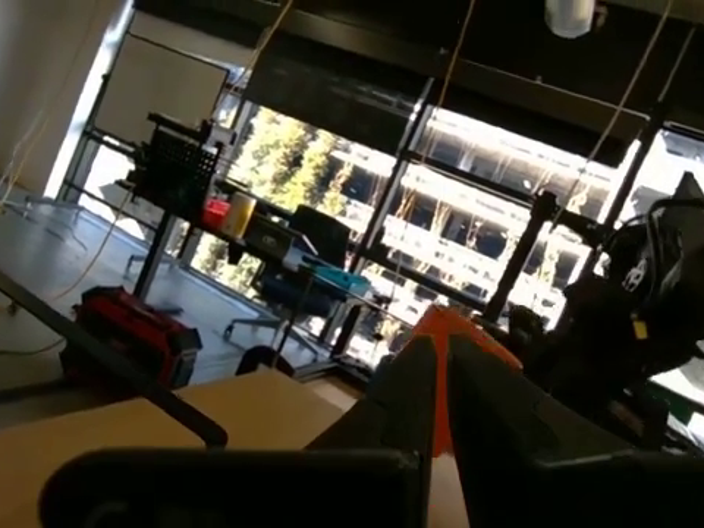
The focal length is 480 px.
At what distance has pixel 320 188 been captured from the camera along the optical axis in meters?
3.662

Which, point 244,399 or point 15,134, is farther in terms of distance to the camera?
point 15,134

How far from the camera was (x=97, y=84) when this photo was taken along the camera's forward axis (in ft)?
13.012

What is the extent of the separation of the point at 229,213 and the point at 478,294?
1817 mm

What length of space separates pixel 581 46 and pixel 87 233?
12.339 ft

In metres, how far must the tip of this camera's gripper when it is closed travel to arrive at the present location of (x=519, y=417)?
0.043

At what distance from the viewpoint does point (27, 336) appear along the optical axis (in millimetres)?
2210

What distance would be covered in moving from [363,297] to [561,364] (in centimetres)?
192.2

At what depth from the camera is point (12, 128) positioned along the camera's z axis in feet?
12.361

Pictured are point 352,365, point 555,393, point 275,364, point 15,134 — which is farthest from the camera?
point 15,134

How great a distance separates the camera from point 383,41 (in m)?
3.450

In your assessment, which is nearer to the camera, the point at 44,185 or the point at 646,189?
the point at 646,189

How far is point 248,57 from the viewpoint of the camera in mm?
3770

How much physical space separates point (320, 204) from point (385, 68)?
111.1 cm

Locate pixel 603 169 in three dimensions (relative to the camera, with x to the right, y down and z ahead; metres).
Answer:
(1.689, -0.635, 3.047)

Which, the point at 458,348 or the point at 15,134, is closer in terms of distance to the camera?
the point at 458,348

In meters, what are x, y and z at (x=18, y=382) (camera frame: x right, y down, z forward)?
(-1.249, 0.446, 1.881)

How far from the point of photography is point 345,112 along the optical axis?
358.5 centimetres

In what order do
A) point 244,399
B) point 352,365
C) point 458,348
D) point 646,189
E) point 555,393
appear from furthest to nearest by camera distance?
point 646,189 > point 352,365 > point 244,399 > point 555,393 > point 458,348

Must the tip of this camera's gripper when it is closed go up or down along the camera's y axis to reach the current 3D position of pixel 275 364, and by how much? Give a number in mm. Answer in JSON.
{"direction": "down", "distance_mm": 113}

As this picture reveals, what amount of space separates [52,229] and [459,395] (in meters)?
4.046

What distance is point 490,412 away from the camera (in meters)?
0.069

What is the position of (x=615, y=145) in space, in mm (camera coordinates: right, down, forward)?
(1758, -788, 3021)

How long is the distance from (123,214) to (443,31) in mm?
2806

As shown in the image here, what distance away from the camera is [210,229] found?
7.858ft

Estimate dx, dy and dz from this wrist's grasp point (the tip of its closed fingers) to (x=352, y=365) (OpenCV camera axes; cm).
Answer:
(-1.6, 16.6, 76.0)

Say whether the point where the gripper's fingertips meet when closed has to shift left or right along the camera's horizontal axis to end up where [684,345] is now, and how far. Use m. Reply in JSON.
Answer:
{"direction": "right", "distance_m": 0.273}
